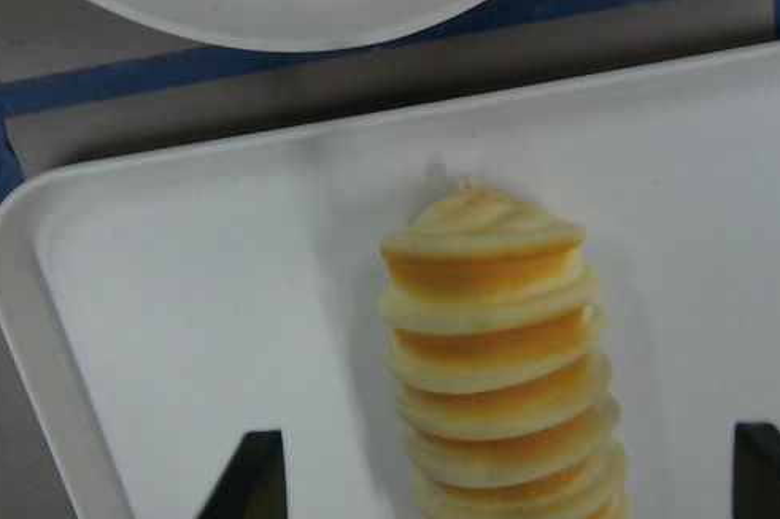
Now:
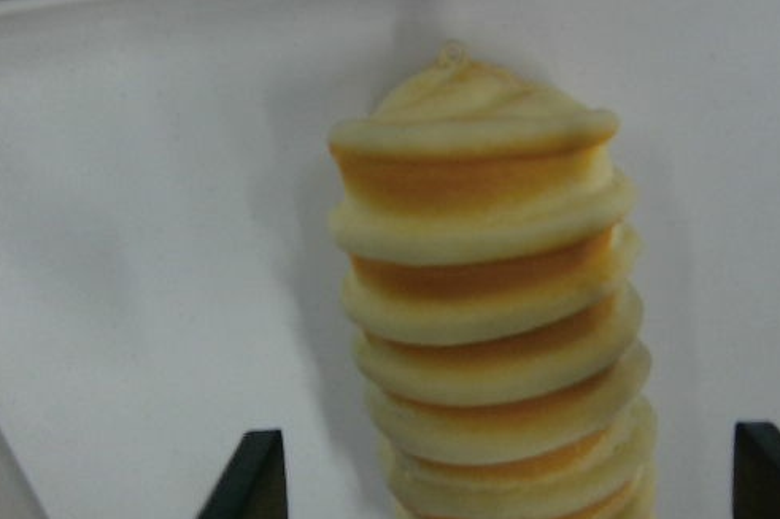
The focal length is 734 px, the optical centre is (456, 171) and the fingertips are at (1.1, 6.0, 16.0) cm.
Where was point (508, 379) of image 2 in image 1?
[510, 420]
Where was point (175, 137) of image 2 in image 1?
[268, 242]
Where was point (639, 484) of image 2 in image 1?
[615, 510]
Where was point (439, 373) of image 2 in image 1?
[459, 416]
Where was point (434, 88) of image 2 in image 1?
[455, 209]
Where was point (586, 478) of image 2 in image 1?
[572, 502]
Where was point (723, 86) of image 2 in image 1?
[666, 204]
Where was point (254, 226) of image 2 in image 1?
[322, 306]
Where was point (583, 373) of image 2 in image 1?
[566, 417]
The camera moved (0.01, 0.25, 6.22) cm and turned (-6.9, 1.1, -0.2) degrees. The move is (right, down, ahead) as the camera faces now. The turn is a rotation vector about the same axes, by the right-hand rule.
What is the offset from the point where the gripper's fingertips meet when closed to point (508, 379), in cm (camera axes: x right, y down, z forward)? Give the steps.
Match in image 1: (510, 420)
Lens distortion: small
Without the rotation = (510, 420) rotated by (6.9, -1.1, 0.2) degrees = (494, 325)
Shift in y = 325 - 379 = -54 px
Pixels from centre = 325 - 171 = 154 px
Depth = (focal length * move down - pixels from centre * move ahead) / shift = (734 * 0.25 - 154 * 6.22) / (-54) = (183.5 - 957.88) / (-54) = -774.38 / (-54) = 14.3 cm
Right of the camera = (x - centre x) * depth / focal length = (508 - 456) * 14.3 / 734 = 1.0 cm
Down from the camera = (y - centre y) * depth / focal length = (379 - 171) * 14.3 / 734 = 4.1 cm
Offset = (right, down, depth) - fingertips = (1.0, 4.1, 14.3) - (1.1, 6.0, 16.0) = (-0.1, -1.9, -1.7) cm
Is that point where the fingertips would close? no
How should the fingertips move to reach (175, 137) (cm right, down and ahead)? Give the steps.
Match in image 1: (268, 242)
Lens distortion: small
Without the rotation = (268, 242) rotated by (6.9, -1.1, 0.2) degrees = (254, 153)
Shift in x = 254 - 175 = 79 px
Pixels from centre = 254 - 456 = -202 px
Depth = (focal length * move right - pixels from centre * move ahead) / shift = (734 * 0.01 - (-202) * 6.22) / 79 = (7.34 - (-1256.44)) / 79 = 1263.78 / 79 = 16.0 cm
Right of the camera = (x - centre x) * depth / focal length = (175 - 456) * 16.0 / 734 = -6.1 cm
Down from the camera = (y - centre y) * depth / focal length = (137 - 171) * 16.0 / 734 = -0.7 cm
Offset = (right, down, depth) - fingertips = (-6.1, -0.7, 16.0) - (1.1, 6.0, 16.0) = (-7.2, -6.7, 0.0) cm
Is that point where the fingertips would close? no
